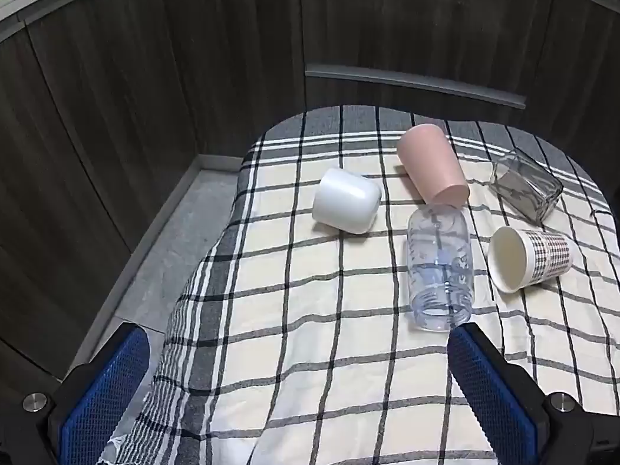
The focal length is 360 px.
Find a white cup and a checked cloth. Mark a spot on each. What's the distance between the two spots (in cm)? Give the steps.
White cup: pixel (346, 199), depth ≈ 38.2 cm
Checked cloth: pixel (307, 433), depth ≈ 27.0 cm
Difference across the image ≈ 20.7 cm
Depth difference = 38.2 − 27.0 = 11.2 cm
Distance = √(difference across the image² + depth difference²) = √(20.7² + 11.2²) = 23.5 cm
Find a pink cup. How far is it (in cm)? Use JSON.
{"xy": [425, 151], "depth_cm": 42.9}
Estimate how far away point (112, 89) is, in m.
0.714
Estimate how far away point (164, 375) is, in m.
0.287
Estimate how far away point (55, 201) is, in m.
0.608
